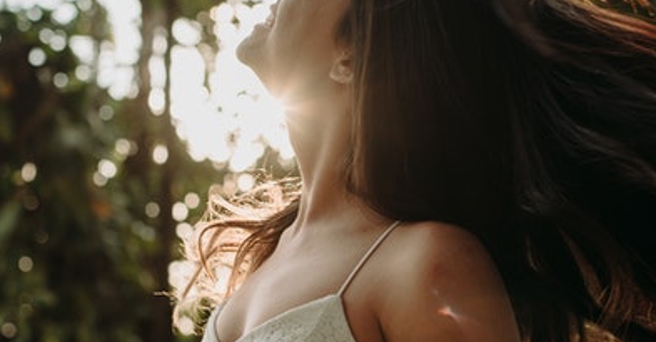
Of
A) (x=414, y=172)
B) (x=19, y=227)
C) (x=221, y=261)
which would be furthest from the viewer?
(x=19, y=227)

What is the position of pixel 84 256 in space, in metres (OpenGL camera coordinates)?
(-1.07, -0.37, -6.05)

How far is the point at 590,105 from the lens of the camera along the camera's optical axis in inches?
80.9

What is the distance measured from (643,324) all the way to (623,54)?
42 centimetres

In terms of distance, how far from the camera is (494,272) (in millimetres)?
1847

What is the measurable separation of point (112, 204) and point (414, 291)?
180 inches

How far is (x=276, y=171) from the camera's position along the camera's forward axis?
4.70 metres

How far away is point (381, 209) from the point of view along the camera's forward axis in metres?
1.96

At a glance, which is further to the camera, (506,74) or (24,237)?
(24,237)

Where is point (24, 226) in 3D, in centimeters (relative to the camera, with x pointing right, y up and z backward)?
(-130, -24, -592)

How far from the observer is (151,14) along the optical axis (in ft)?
21.3

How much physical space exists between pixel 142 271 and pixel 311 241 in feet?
14.8

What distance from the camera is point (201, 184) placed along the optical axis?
21.7ft

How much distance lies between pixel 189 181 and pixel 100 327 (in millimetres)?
821

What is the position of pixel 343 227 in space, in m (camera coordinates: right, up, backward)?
(0.02, -0.09, -2.07)

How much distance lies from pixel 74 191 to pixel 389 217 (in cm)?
409

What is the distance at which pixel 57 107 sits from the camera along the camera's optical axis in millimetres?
5969

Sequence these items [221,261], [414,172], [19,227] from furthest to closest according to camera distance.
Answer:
[19,227]
[221,261]
[414,172]

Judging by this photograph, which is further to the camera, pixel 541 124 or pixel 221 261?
pixel 221 261

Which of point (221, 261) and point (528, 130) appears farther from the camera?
point (221, 261)

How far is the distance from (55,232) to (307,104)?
158 inches

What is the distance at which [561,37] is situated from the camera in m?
2.11

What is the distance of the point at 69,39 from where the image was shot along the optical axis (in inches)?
240
